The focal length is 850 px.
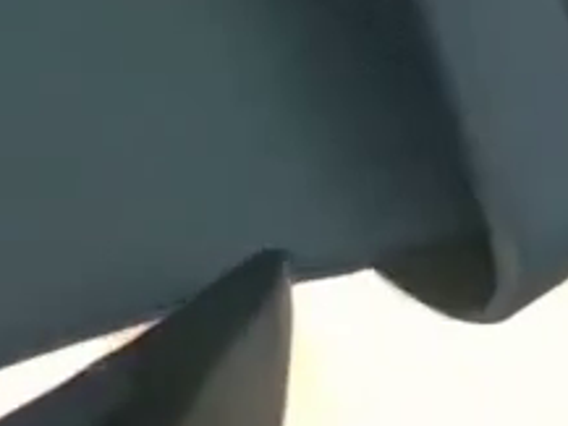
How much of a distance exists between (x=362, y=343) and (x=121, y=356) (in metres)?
0.143

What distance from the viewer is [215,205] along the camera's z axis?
0.160 metres

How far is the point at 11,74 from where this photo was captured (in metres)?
0.148

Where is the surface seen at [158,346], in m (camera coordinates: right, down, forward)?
(-0.011, 0.012, 0.078)

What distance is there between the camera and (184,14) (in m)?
0.150

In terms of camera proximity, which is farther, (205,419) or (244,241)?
(244,241)

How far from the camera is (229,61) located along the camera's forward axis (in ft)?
0.502

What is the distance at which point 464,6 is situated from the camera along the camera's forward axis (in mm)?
131

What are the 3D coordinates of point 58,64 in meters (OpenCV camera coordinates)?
(-0.038, -0.026, 0.148)

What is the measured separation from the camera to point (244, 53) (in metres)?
0.153

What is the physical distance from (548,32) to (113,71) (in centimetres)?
7.5

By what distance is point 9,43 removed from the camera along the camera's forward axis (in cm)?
14.6

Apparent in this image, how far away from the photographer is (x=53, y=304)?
0.527 ft

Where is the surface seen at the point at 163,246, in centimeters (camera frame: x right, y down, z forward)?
(-2.2, 0.6, 16.1)

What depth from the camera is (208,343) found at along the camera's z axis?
0.256 feet

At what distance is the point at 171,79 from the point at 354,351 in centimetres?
9.3

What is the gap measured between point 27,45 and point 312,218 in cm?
6.0

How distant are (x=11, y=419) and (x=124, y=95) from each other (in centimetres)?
9.3

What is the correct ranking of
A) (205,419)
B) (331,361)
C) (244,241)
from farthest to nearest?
(331,361), (244,241), (205,419)

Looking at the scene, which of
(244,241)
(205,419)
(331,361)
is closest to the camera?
(205,419)

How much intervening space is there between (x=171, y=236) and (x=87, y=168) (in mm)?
20
